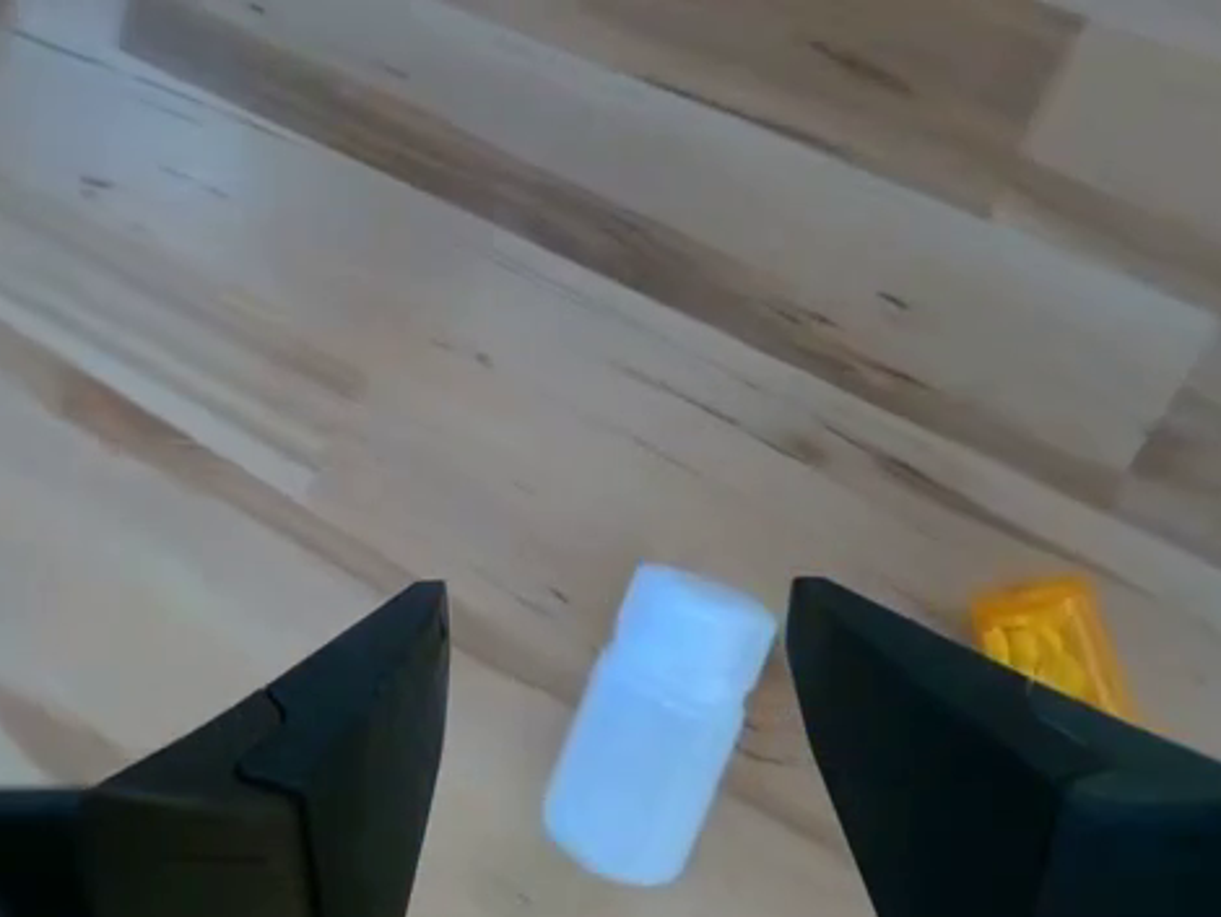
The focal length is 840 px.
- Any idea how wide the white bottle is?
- 3.5 centimeters
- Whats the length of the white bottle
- 7.0 centimeters
